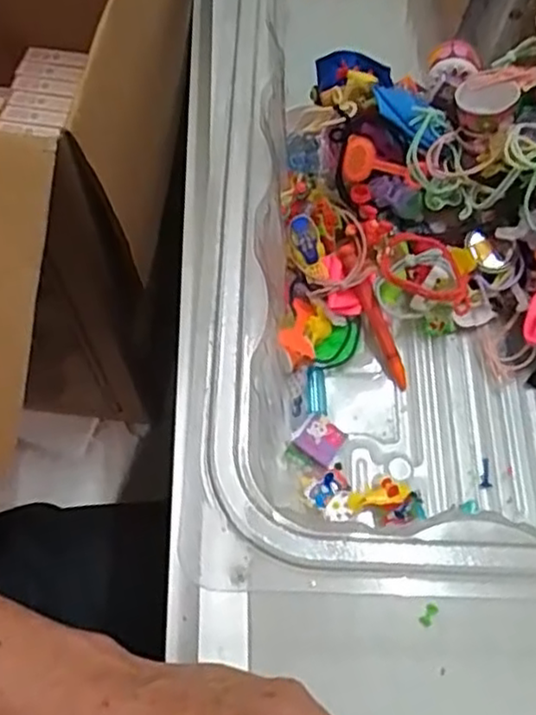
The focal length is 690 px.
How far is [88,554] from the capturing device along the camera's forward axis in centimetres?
51.0

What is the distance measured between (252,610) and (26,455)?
0.516 meters

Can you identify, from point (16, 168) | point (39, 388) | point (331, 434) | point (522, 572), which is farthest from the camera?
point (39, 388)

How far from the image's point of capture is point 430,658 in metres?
0.345

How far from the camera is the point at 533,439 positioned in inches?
15.30

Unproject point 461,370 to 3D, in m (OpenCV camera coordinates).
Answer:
(0.114, 0.008, 0.404)

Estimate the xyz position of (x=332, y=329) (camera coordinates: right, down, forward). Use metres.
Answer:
(0.038, -0.017, 0.404)

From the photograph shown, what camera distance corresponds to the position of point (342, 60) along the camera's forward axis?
1.377 feet

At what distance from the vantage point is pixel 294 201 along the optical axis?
40.0 cm

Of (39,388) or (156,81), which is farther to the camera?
(39,388)

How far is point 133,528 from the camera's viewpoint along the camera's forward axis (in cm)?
53.0

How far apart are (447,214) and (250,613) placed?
24.5cm

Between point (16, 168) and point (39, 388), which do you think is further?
point (39, 388)

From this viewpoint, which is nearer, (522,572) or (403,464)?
(522,572)

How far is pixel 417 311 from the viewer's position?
1.315 ft

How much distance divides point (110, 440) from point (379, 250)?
1.625ft

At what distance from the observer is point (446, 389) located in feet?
1.312

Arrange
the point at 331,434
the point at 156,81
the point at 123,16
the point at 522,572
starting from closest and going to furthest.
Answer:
1. the point at 522,572
2. the point at 331,434
3. the point at 123,16
4. the point at 156,81

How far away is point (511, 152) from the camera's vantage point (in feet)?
1.176

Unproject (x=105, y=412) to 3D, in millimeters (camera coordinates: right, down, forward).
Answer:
(-177, 59, 770)

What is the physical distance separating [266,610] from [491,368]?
0.184 meters

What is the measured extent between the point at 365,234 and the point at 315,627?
212mm

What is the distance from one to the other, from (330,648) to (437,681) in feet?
0.172
